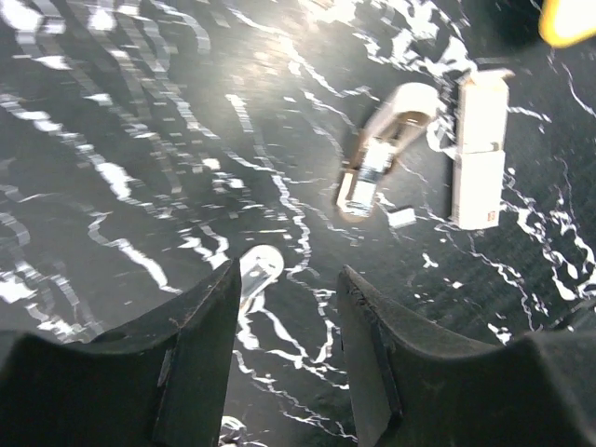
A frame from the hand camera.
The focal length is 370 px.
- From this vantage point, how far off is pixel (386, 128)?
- About 21.5 centimetres
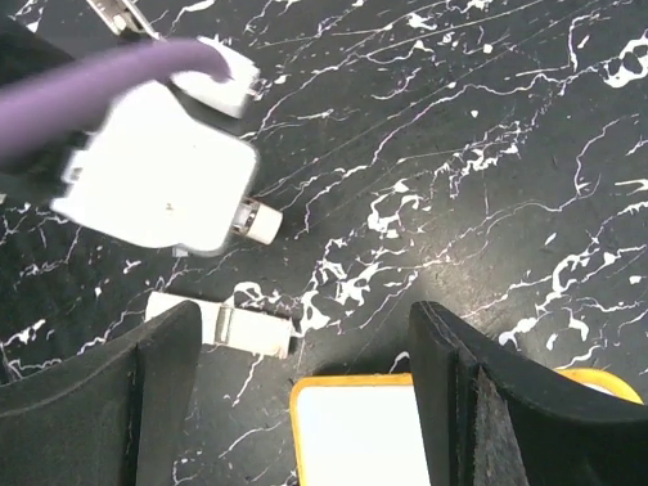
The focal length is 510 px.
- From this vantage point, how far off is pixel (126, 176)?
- About 16.3 centimetres
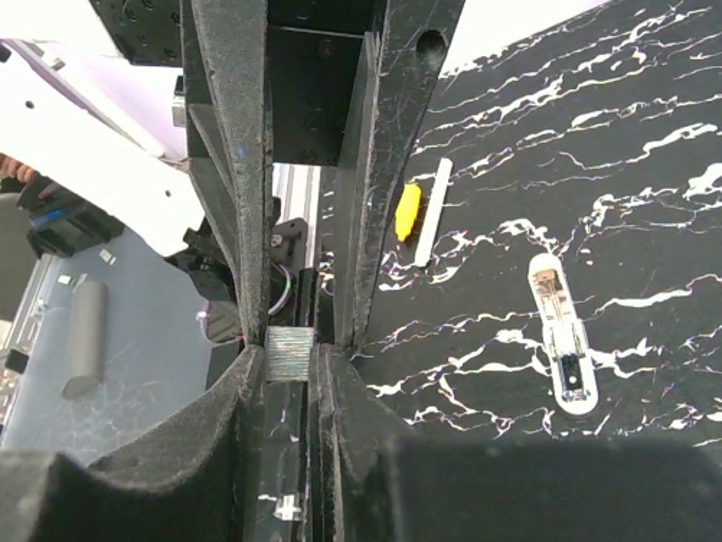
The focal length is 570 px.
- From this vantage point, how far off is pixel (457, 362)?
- About 47.0 centimetres
